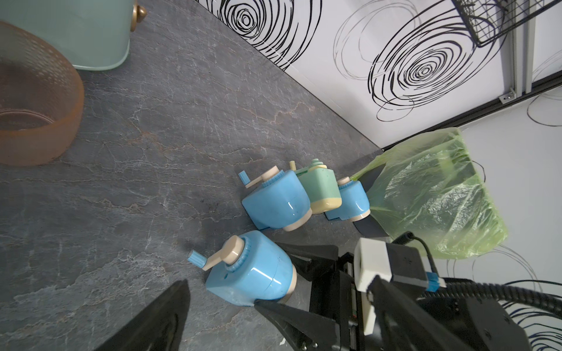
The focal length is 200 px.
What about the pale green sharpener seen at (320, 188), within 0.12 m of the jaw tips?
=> No.
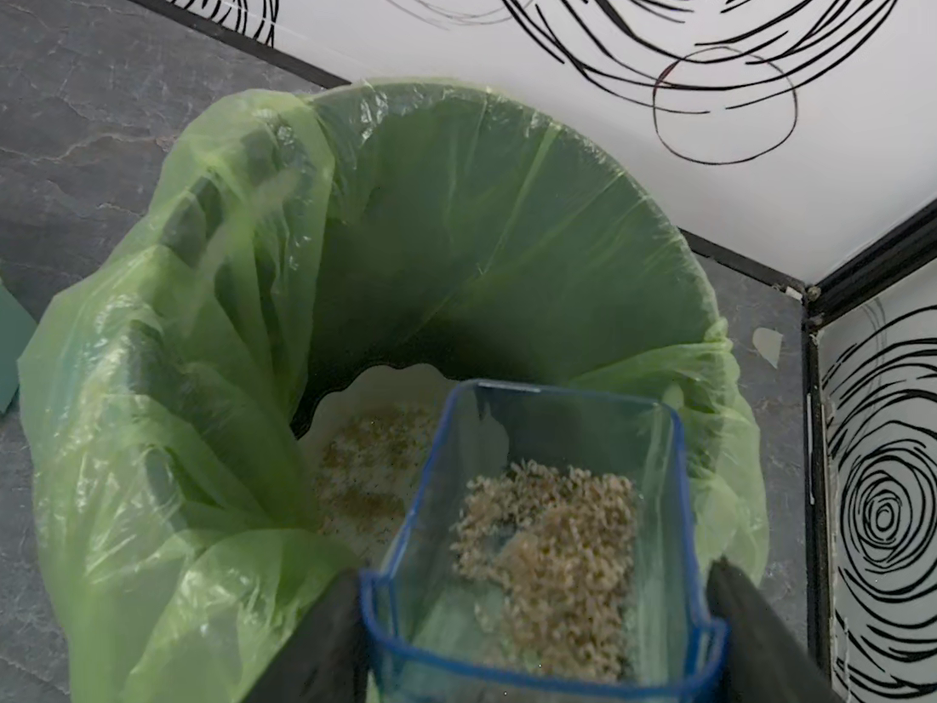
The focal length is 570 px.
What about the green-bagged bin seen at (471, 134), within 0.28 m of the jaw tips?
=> Yes.
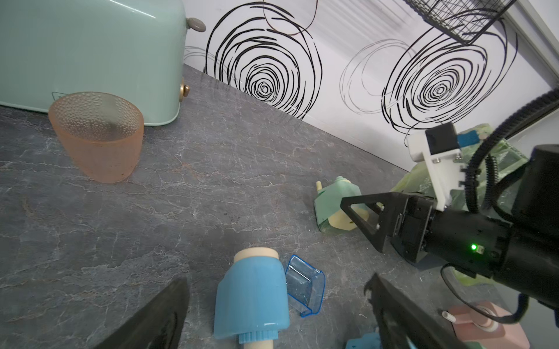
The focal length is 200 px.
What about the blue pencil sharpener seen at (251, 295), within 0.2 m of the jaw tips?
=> Yes.
